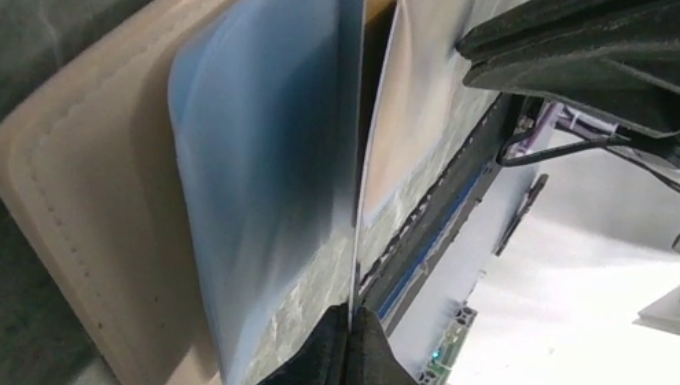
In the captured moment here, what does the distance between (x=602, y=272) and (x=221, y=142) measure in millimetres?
1267

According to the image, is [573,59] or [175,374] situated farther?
[573,59]

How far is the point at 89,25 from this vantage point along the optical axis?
8.9 centimetres

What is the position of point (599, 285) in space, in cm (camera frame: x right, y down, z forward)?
(55.9, 19.9, 122.7)

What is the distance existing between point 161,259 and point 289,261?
0.167 ft

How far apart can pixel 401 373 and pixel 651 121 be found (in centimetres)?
14.3

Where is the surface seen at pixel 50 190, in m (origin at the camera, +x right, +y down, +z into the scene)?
(-0.037, 0.000, 0.078)

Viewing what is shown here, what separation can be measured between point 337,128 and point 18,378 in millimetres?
84

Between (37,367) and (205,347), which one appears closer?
(37,367)

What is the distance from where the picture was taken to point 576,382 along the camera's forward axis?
1300 mm

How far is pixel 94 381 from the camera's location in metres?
0.127

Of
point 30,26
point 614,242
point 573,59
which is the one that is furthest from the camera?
point 614,242

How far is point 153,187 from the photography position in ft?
0.316

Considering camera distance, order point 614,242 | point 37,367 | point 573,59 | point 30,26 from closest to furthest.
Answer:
point 30,26, point 37,367, point 573,59, point 614,242

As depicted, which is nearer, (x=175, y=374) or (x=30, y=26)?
(x=30, y=26)

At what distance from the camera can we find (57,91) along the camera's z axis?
7.6 centimetres

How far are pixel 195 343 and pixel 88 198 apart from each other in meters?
0.057

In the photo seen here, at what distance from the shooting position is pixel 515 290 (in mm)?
1373

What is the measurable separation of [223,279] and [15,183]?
0.162ft

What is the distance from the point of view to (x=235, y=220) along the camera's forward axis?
0.115m

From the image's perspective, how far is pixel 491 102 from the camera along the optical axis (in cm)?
36.7

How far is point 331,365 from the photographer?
0.101 m

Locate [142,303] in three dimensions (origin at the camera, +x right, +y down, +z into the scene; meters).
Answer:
(-0.035, 0.020, 0.105)
